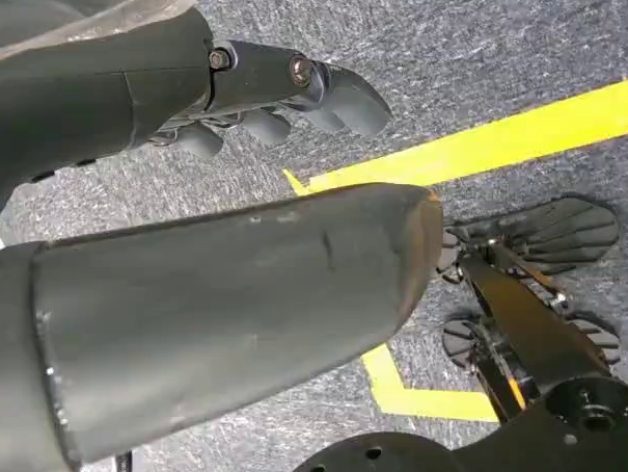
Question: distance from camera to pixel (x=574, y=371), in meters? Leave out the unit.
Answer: 0.296

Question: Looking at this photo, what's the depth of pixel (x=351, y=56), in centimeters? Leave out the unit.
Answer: 56.6

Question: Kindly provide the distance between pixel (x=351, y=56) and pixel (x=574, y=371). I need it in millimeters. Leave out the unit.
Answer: 429

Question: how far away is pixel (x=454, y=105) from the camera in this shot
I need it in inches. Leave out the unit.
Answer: 21.2

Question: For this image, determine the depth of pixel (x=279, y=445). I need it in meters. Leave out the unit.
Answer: 0.930

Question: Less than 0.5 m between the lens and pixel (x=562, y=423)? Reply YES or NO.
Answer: YES

